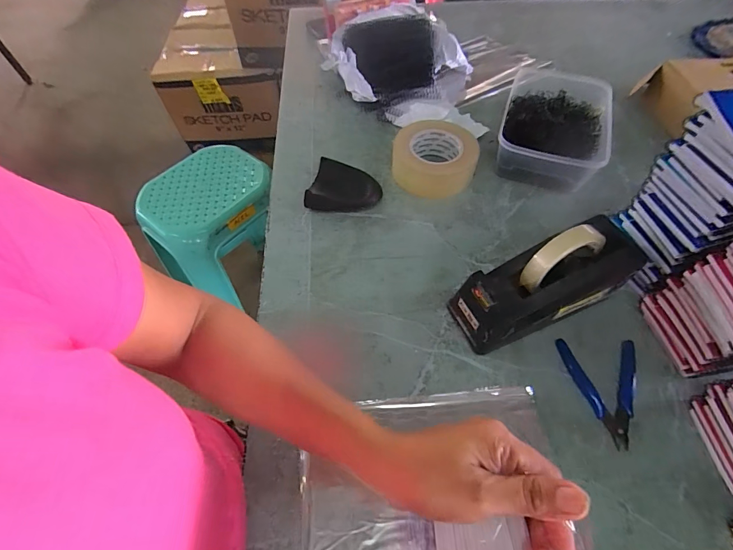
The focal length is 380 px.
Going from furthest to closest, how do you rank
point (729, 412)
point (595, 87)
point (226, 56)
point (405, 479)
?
point (226, 56), point (595, 87), point (729, 412), point (405, 479)

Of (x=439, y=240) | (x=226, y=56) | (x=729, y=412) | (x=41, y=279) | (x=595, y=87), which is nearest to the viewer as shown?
(x=41, y=279)

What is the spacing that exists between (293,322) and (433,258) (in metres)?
0.214

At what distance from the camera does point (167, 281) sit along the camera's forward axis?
0.956 ft

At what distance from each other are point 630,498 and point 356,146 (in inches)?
23.75

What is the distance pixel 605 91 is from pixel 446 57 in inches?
12.25

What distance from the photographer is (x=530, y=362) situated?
1.462ft

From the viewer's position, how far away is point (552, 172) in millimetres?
574

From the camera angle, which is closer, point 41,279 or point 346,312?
point 41,279

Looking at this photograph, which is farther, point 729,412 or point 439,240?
point 439,240

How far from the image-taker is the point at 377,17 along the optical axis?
771mm

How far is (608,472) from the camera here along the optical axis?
1.253 ft

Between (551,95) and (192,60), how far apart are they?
1686mm

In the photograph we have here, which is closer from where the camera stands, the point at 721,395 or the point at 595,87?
the point at 721,395

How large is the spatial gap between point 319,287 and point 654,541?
435 millimetres

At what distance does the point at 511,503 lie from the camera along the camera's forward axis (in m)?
0.205

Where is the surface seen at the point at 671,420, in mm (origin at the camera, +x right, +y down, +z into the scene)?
(337, 161, 415)

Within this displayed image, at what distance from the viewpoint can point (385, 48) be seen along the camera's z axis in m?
0.743

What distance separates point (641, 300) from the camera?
1.584 ft

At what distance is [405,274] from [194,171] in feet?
2.542

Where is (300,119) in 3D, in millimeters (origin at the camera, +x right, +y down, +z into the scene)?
(-131, -311, 749)

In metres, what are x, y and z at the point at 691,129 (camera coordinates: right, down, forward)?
(0.333, -0.149, 0.386)

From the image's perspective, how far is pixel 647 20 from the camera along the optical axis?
110.9 centimetres
